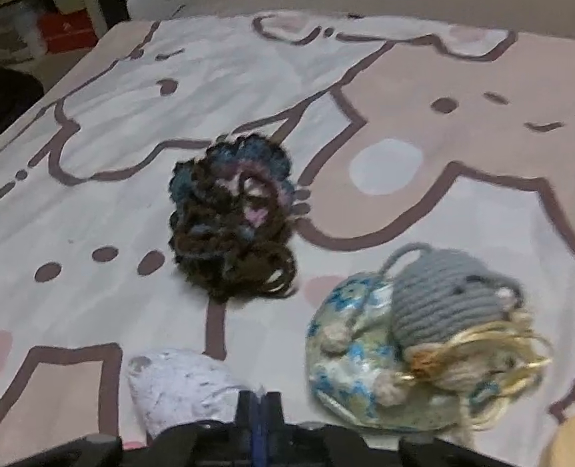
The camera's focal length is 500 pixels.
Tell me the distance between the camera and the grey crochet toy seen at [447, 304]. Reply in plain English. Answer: The grey crochet toy seen at [447, 304] sits about 18.7 cm away.
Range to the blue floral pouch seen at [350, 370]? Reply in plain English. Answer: It's 21.2 cm away.
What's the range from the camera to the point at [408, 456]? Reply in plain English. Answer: 8.0 cm from the camera.
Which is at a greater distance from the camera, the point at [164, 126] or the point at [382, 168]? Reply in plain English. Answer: The point at [164, 126] is farther.
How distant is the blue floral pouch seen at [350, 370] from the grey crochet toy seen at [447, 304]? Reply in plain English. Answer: Close to 5.4 cm.
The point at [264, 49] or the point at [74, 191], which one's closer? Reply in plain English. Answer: The closer one is the point at [74, 191].
